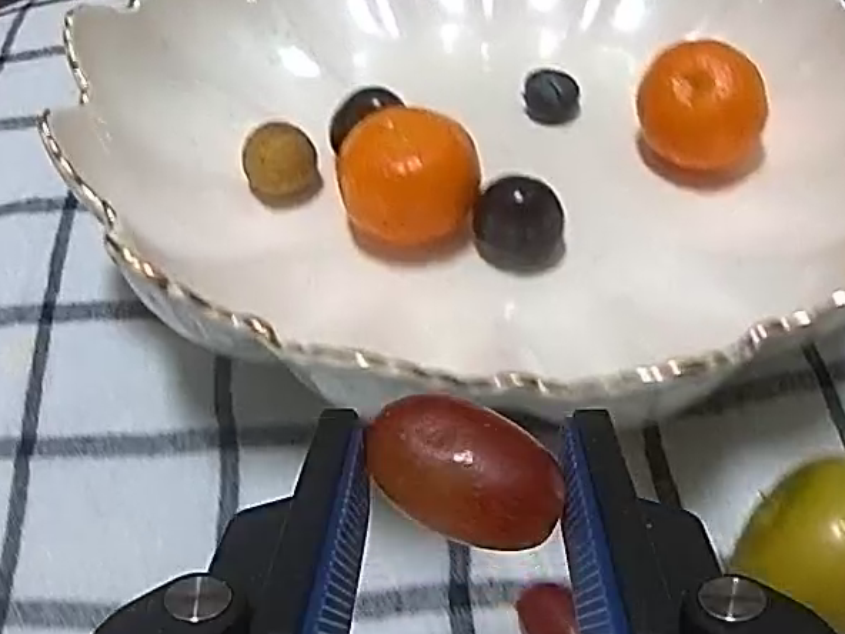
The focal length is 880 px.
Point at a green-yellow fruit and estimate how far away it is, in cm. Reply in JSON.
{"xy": [832, 539], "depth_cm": 16.7}
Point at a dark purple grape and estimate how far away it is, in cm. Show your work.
Location: (515, 216)
Edges: (518, 176), (518, 270)
Apparent size = 270 - 176 = 94 px
Real size ≈ 2.9 cm
Depth = focal length · real size / apparent size = 880 · 2.9 / 94 = 27.1 cm
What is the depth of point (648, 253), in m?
0.276
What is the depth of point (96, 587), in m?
0.198
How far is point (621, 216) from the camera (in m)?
0.289
